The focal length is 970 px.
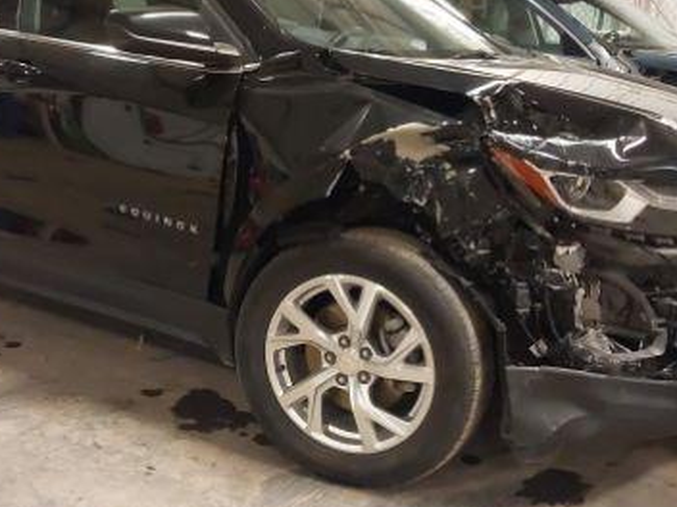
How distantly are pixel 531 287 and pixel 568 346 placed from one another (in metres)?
0.17

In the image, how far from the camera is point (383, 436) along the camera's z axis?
2643 mm

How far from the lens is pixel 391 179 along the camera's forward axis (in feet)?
8.08

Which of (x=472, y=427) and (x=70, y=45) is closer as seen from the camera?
(x=472, y=427)

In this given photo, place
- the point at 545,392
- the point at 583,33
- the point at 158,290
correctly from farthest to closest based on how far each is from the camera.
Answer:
1. the point at 583,33
2. the point at 158,290
3. the point at 545,392

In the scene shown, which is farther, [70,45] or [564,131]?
[70,45]

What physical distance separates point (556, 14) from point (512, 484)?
3403 mm

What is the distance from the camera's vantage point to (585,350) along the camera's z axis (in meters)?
2.40

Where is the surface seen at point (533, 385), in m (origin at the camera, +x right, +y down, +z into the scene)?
(0.47, 0.32, 2.40)

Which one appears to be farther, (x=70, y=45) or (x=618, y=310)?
(x=70, y=45)

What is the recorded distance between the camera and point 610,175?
2.36 metres

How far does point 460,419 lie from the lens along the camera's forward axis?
97.7 inches

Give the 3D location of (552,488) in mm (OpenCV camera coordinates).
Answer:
(605, 667, 2807)

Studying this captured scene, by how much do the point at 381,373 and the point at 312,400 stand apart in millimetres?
240

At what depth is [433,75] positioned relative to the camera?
8.28ft

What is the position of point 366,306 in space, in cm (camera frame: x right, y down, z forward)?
(7, 14, 255)

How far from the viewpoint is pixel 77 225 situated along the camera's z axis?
304cm

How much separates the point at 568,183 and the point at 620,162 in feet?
0.45

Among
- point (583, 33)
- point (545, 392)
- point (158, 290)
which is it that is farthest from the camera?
point (583, 33)

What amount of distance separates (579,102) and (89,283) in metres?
1.62

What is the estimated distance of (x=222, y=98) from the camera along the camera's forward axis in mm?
2705

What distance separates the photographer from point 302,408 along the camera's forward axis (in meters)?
2.73

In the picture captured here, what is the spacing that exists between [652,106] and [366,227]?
0.81 metres
